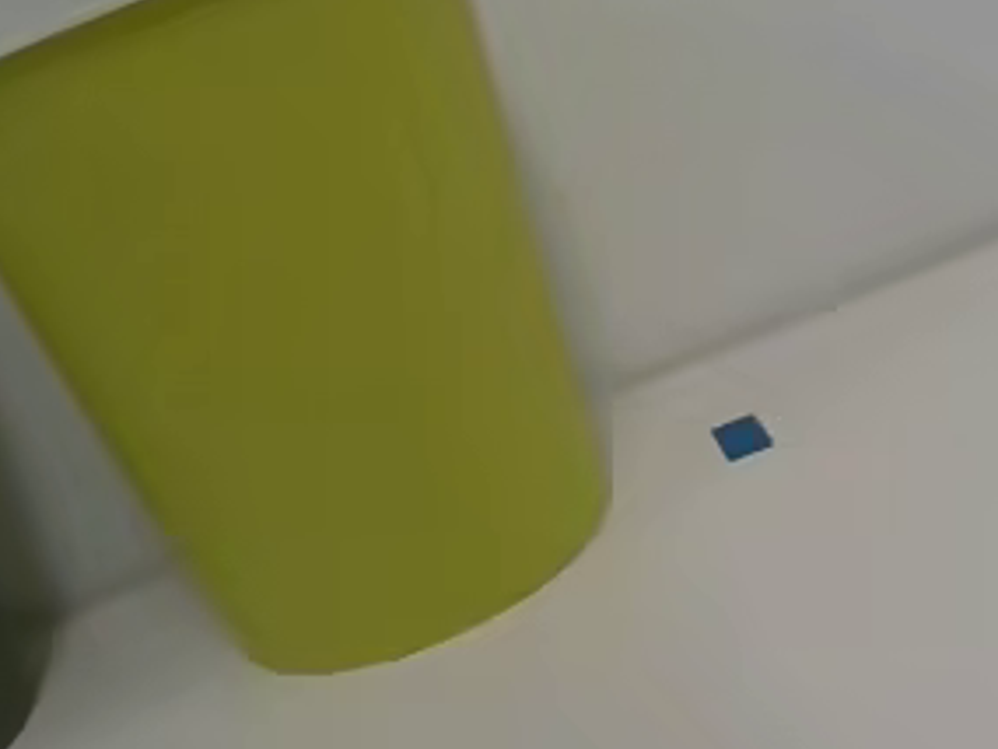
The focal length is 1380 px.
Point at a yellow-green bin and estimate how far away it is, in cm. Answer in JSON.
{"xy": [302, 264], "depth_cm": 42.9}
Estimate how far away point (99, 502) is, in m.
0.637
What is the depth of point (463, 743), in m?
0.415
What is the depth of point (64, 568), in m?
0.646
